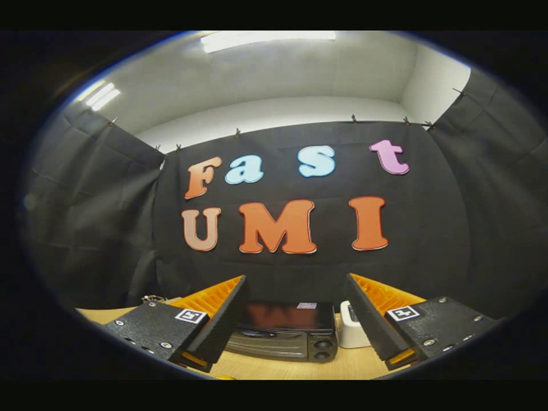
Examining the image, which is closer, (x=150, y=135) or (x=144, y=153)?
(x=144, y=153)

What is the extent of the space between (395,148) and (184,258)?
1.539 m

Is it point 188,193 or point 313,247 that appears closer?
point 313,247

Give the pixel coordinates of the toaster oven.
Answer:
(286, 332)

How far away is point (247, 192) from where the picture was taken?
1.069 meters

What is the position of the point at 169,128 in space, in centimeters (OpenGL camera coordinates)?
(-168.8, 138.2, -237.2)

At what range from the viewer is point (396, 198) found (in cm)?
81.8

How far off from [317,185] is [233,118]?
1.883m

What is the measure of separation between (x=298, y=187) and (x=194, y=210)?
26.93 inches

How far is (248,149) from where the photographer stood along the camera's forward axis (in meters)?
1.198

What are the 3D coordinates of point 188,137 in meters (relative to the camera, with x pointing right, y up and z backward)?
(-1.199, 1.065, -2.213)

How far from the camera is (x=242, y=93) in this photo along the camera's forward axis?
213.4 cm

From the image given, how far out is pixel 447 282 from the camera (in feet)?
1.903

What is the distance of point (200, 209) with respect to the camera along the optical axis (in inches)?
44.72

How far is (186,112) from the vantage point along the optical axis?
232.7 centimetres

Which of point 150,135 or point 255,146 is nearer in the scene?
point 255,146

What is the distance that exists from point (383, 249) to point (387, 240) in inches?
2.14

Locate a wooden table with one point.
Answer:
(281, 368)

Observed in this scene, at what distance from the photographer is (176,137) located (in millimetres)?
2263
